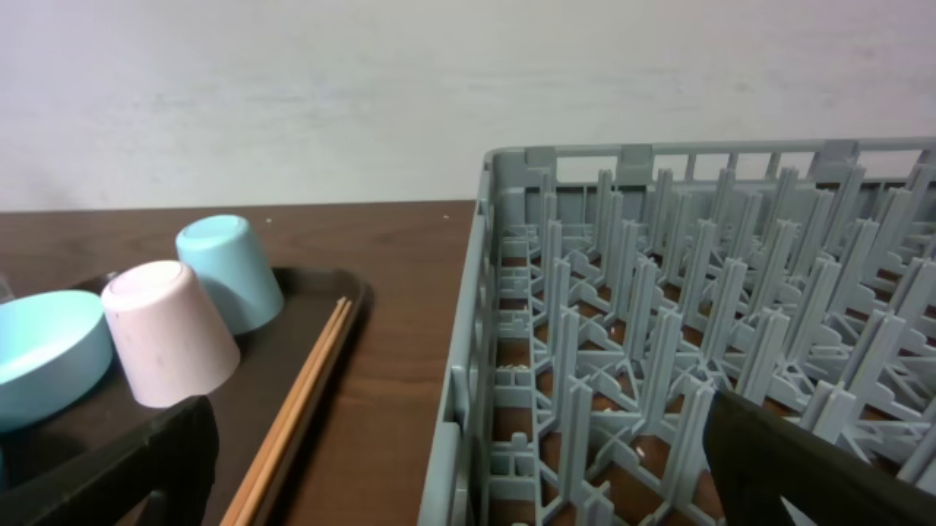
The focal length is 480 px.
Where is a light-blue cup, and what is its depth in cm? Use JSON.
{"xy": [220, 249], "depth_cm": 36.7}
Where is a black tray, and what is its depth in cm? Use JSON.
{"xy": [106, 414], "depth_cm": 32.6}
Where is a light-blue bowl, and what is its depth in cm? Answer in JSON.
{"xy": [69, 314], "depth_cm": 38.2}
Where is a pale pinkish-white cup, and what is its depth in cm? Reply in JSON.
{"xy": [173, 342], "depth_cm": 31.4}
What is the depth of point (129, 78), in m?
0.579
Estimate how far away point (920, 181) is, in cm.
43.8
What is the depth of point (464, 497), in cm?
16.9
